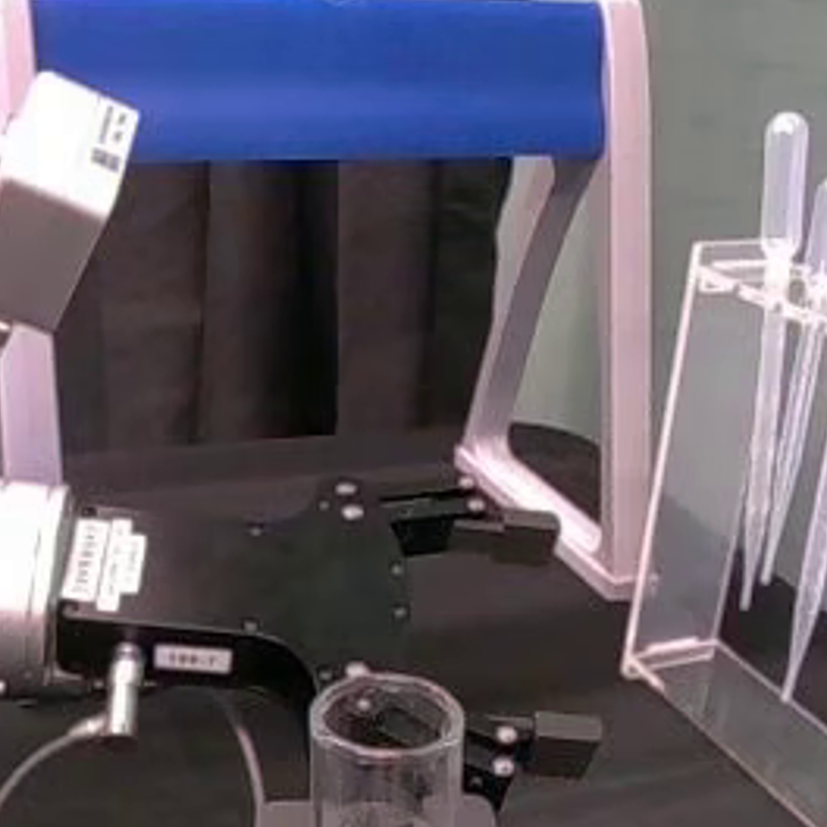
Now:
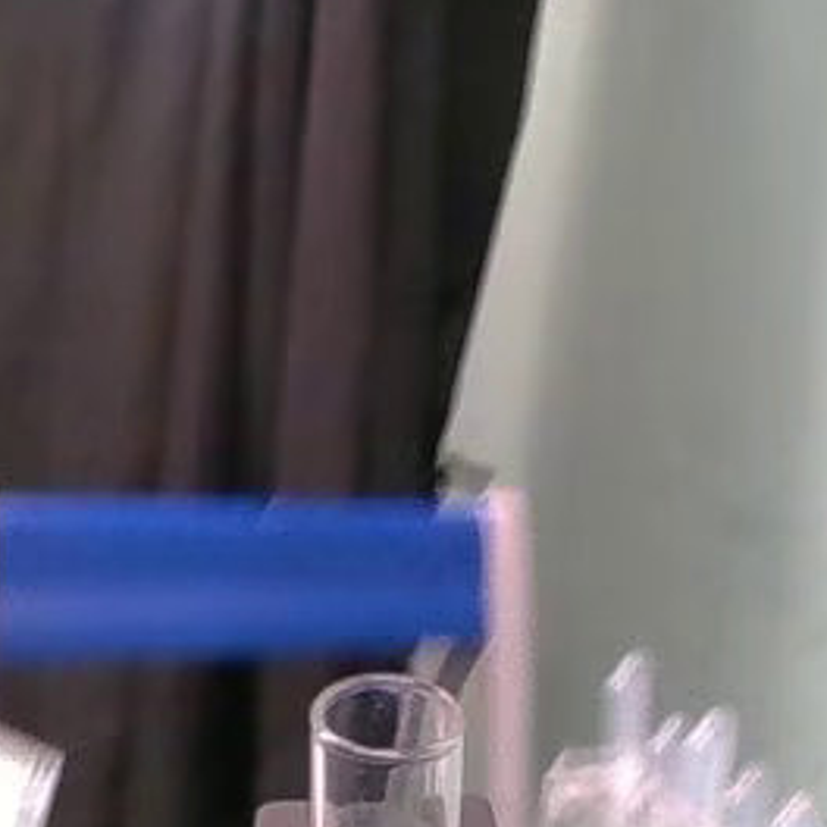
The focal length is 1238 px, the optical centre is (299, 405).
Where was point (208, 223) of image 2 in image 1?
out of view
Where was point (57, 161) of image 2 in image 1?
out of view
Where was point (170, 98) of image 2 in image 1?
out of view
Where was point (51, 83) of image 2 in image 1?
out of view
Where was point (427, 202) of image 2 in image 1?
out of view
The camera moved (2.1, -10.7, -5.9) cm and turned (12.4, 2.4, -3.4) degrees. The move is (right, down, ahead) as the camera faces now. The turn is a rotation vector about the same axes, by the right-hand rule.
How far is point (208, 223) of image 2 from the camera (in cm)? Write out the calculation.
In image 1: out of view, so can't triangulate
Depth ≈ 108.8 cm
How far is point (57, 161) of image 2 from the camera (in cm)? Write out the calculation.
In image 1: out of view, so can't triangulate
Depth ≈ 119.1 cm
